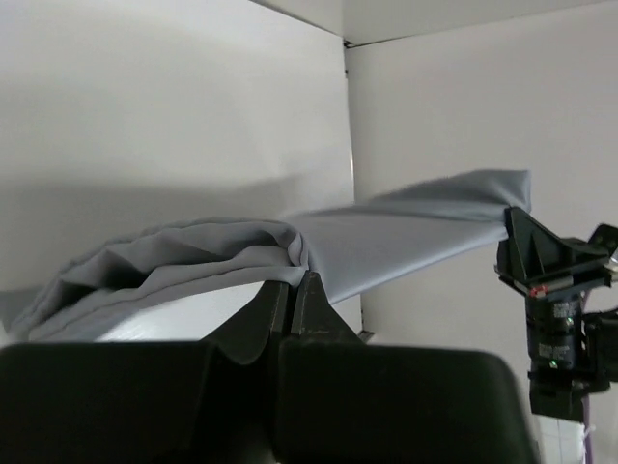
Prompt: How far does the camera sit from the surface at (135, 131), in cm? Return JSON.
Response: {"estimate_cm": 41.3}

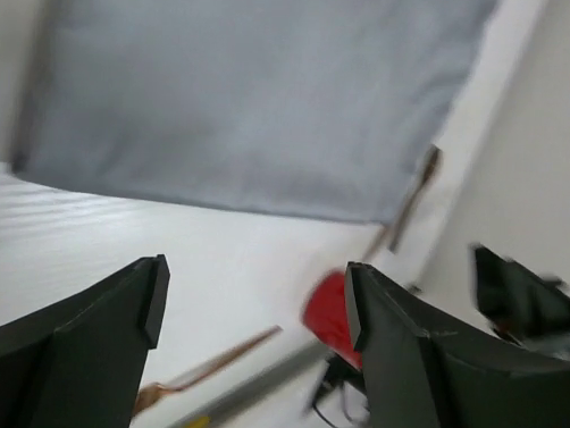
Prompt: How far does the camera sit from the surface at (154, 22), in cm? Return JSON.
Response: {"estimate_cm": 21.6}

